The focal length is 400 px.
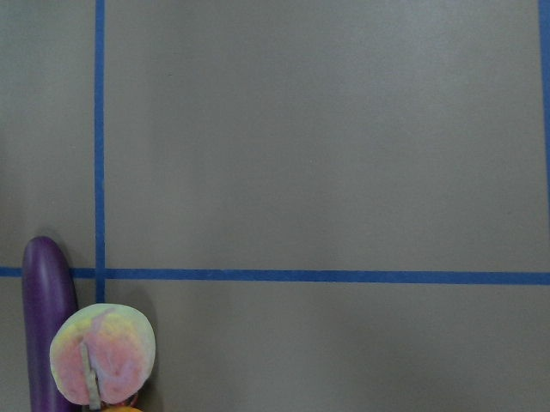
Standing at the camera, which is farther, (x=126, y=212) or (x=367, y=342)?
(x=126, y=212)

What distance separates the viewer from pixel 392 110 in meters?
0.338

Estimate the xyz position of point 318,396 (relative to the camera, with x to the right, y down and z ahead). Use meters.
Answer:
(0.037, 0.164, 0.339)

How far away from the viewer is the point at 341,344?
33.8 cm

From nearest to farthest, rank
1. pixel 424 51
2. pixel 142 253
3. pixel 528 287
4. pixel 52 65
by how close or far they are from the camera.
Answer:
pixel 528 287 → pixel 424 51 → pixel 142 253 → pixel 52 65

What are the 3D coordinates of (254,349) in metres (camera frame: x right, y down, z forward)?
(-0.018, 0.128, 0.350)

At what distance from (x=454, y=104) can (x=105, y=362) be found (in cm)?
34.9

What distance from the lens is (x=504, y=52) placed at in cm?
32.5

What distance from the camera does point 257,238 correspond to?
35.4 cm

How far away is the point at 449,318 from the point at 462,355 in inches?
1.25

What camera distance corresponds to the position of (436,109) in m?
0.332

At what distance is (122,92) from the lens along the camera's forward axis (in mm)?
383

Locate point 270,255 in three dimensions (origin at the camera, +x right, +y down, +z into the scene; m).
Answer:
(-0.004, 0.045, 0.351)

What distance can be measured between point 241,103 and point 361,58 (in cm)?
11.2

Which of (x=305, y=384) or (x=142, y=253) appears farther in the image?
(x=142, y=253)

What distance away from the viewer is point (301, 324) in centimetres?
34.4

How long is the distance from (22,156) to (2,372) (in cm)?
21.8

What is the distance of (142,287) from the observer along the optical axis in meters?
0.371

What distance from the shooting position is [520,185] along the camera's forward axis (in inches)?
12.55

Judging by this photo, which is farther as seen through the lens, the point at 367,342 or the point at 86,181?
the point at 86,181

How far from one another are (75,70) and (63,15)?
6.1 centimetres

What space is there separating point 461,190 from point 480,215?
0.026 meters

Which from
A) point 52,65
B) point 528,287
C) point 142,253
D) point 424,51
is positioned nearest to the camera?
point 528,287
